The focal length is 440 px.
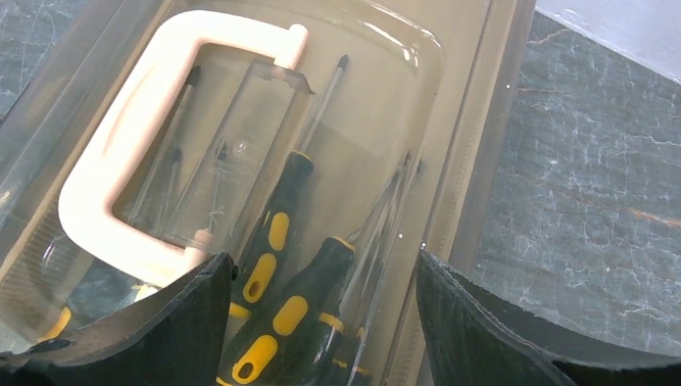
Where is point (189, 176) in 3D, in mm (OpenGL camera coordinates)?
(-56, 6, -160)

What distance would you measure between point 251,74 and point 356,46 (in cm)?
4.8

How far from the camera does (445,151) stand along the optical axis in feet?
0.582

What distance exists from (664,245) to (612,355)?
0.418 meters

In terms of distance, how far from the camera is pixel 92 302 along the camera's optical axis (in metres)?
0.145

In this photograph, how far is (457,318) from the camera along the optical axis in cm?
9.9

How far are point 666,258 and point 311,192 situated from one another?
382mm

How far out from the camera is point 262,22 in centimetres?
18.2

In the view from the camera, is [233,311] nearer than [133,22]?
Yes

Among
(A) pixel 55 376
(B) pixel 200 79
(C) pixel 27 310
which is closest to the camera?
(A) pixel 55 376

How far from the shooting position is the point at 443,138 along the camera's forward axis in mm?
180

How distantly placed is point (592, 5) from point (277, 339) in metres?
0.487

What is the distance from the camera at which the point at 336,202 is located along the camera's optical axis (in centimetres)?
16.7

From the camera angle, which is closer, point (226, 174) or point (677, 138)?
point (226, 174)

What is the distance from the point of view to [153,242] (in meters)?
0.147

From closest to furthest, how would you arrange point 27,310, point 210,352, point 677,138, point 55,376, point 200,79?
point 55,376
point 210,352
point 27,310
point 200,79
point 677,138

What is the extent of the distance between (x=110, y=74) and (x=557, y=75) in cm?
43.2

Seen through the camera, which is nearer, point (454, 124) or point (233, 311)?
point (233, 311)

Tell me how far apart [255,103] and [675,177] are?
1.428ft

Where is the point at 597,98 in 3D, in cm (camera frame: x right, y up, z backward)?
(25.9, 9.5, -45.5)

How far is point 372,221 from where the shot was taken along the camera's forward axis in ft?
0.543

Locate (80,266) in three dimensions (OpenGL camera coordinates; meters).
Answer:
(-0.090, -0.025, -0.148)

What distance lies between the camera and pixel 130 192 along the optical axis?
15.5cm
